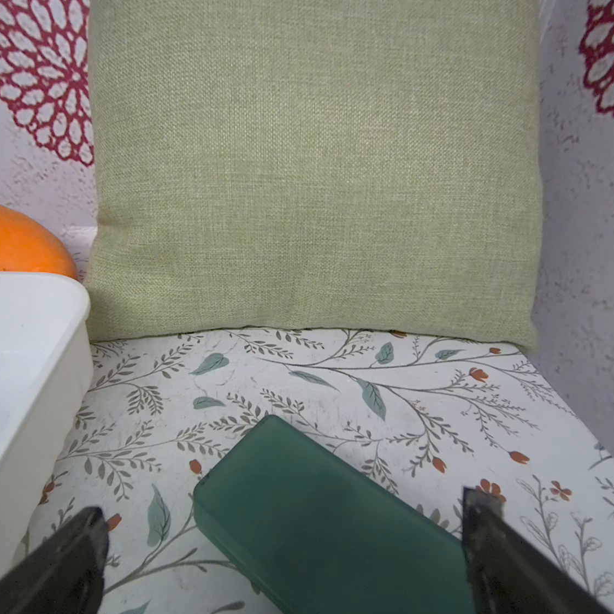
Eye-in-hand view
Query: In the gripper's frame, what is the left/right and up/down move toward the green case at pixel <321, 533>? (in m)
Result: Right: 0.017 meters / down: 0.082 meters
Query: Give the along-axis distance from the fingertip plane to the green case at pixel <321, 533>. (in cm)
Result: 5.7 centimeters
